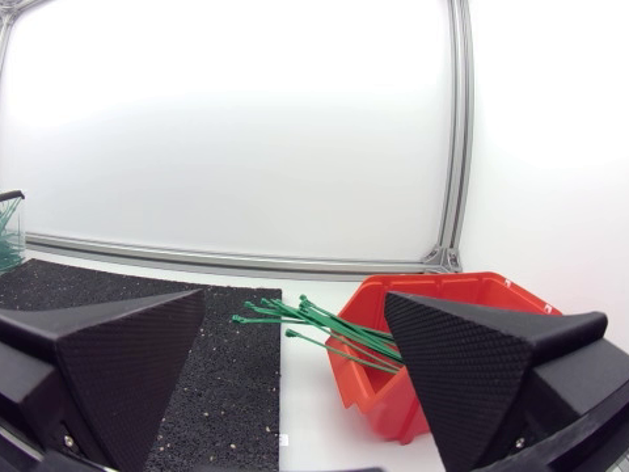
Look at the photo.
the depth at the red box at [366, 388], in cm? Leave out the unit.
22.7
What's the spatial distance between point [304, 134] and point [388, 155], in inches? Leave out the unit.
7.3
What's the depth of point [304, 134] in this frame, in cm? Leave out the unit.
58.3
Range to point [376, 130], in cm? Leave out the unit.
59.4
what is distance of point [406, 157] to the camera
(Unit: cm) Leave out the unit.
61.6
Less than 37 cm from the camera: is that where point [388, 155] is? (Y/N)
N
